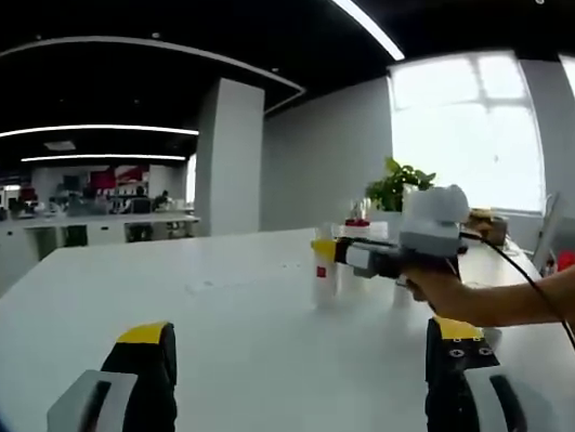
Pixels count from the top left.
- Along the optical axis, what's the offset from the spot at pixel [403, 125] to the spot at pixel [316, 126]? Don't use digits.
- ninety-four centimetres
- Along the optical axis, what's the offset from the spot at pixel [445, 303] to the spot at pixel [208, 216]? Don't use digits.
- two hundred forty-eight centimetres
- Along the optical axis, what's the offset from the spot at pixel [325, 393] to the spot at pixel [290, 370]? Don't use digits.
- three centimetres
- How far does the camera sit from the spot at pixel [265, 331]? Don't use digits.
- twenty-six centimetres
